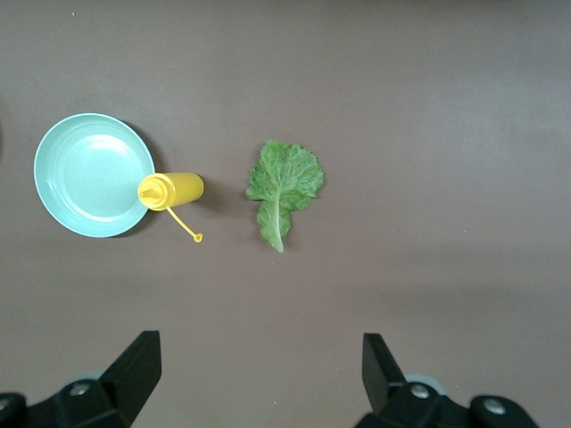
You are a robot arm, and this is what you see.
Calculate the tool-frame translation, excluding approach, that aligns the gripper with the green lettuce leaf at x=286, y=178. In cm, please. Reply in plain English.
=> The in-plane displacement from the gripper axis to the green lettuce leaf at x=286, y=178 amounts to 1.3 centimeters to the right and 7.3 centimeters up.
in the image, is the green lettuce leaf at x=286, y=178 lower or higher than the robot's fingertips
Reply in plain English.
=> In the image, the green lettuce leaf at x=286, y=178 appears higher than the robot's fingertips.
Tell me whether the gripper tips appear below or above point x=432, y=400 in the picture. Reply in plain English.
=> The gripper tips appear above point x=432, y=400 in the picture.
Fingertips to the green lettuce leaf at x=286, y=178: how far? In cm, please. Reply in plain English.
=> Measured from the fingertips, the green lettuce leaf at x=286, y=178 is 40.0 centimeters away.
